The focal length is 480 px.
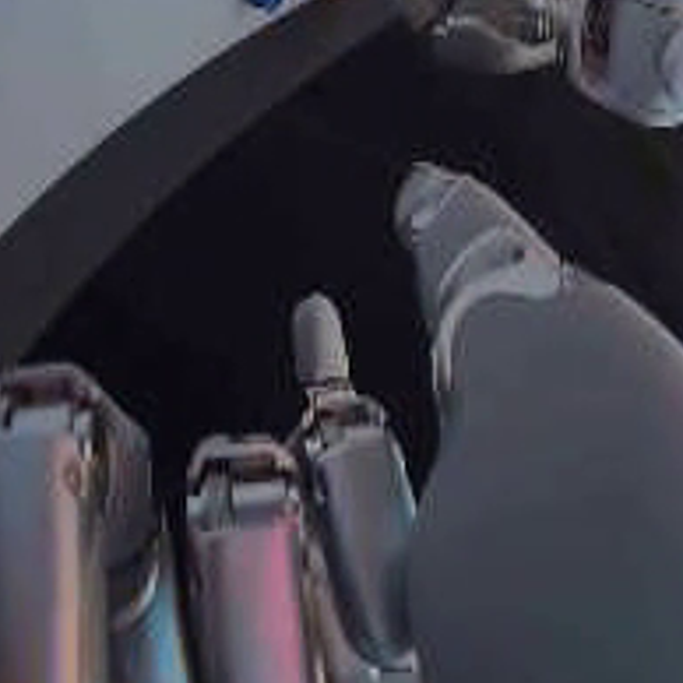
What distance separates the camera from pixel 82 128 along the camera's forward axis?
229mm

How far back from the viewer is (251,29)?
0.32 m

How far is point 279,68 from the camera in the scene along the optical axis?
41.2 cm

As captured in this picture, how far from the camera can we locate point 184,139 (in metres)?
0.35

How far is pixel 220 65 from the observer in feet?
1.07

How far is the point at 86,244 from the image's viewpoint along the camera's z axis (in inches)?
12.01

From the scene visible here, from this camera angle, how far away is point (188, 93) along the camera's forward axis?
314mm
